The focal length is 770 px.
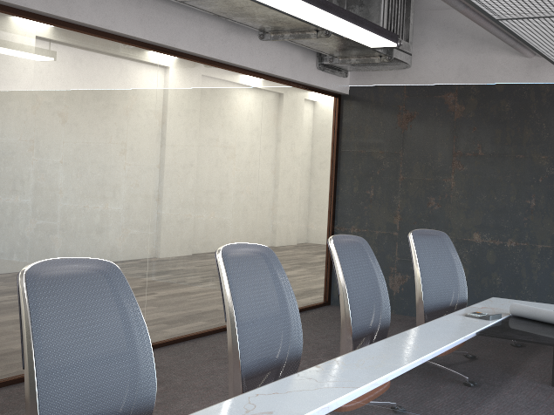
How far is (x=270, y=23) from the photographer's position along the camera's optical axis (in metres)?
6.18

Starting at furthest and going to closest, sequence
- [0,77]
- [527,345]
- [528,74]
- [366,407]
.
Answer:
[528,74] → [0,77] → [527,345] → [366,407]

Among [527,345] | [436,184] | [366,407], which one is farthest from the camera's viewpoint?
[436,184]

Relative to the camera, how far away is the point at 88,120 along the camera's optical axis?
18.4 feet

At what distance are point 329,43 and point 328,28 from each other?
6.06ft

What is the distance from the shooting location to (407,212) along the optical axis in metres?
8.46

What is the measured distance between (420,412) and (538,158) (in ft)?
19.2

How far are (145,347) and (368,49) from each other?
510 centimetres

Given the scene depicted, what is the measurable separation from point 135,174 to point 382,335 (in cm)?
274

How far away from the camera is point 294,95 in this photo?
26.4ft

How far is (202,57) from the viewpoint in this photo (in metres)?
6.60

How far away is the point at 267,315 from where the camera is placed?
10.3 ft

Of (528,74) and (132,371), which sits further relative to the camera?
(528,74)

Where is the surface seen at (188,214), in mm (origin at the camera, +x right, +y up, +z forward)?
(-757, -54, 6664)

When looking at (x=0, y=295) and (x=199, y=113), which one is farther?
(x=199, y=113)

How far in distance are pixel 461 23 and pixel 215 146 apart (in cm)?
313

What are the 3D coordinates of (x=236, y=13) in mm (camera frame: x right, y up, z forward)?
(-305, 1478, 5856)

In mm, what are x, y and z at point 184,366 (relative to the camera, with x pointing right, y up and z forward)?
(-686, -1184, 5865)

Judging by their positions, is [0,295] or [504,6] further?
[0,295]

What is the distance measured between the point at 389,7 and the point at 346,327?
12.2 ft

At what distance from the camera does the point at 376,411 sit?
2.38 m

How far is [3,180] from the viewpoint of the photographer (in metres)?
5.04

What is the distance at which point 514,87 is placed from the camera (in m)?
7.83
